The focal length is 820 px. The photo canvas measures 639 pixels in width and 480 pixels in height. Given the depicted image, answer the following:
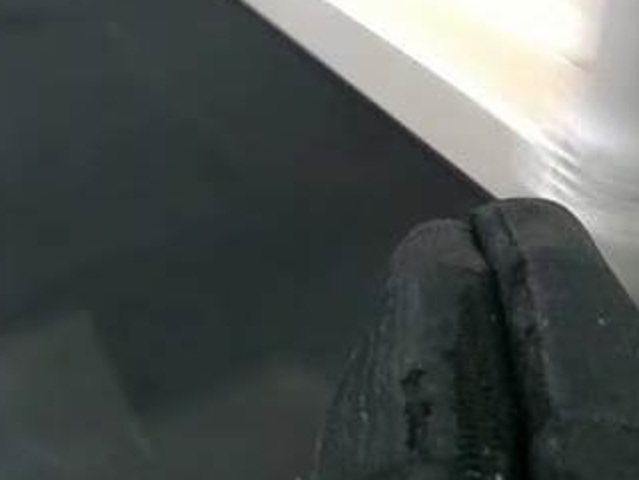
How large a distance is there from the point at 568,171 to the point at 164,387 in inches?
5.22

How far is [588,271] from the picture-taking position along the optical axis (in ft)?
0.244

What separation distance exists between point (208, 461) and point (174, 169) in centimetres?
14.6

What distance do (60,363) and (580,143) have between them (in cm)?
16.6

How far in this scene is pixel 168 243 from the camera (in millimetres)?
302

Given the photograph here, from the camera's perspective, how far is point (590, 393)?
6.2 centimetres

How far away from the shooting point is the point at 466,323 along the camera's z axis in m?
0.071

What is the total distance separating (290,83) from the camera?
0.391 m

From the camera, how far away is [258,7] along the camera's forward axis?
16.44 inches

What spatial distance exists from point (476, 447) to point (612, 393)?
0.037ft

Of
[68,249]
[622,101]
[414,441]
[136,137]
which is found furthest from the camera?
[136,137]

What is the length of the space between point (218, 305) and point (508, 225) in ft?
0.651

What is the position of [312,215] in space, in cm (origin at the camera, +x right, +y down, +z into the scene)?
(-0.2, -1.0, 31.1)

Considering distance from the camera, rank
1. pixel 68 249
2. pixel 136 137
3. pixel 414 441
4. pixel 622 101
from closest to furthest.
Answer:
pixel 414 441, pixel 622 101, pixel 68 249, pixel 136 137

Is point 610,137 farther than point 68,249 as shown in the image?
No

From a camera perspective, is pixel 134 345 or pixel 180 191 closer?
pixel 134 345

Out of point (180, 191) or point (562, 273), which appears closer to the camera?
point (562, 273)

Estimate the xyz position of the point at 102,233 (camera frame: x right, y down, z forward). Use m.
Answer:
(-0.078, -0.003, 0.309)

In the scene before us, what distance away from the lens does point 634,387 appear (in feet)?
0.205

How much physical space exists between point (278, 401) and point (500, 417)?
182 millimetres

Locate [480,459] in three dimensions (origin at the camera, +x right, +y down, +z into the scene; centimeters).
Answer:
(1.2, 1.6, 6.1)

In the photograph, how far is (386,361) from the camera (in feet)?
0.232

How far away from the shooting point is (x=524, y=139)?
0.872 feet
